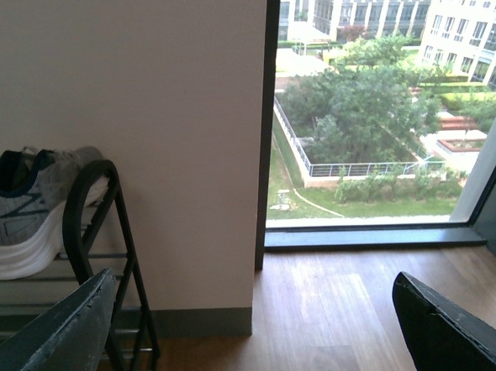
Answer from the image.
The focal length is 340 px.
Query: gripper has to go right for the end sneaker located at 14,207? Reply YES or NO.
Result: NO
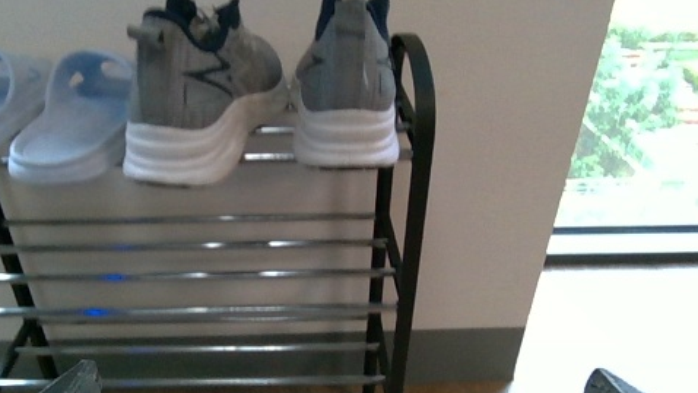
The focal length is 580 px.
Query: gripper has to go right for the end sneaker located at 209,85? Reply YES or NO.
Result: NO
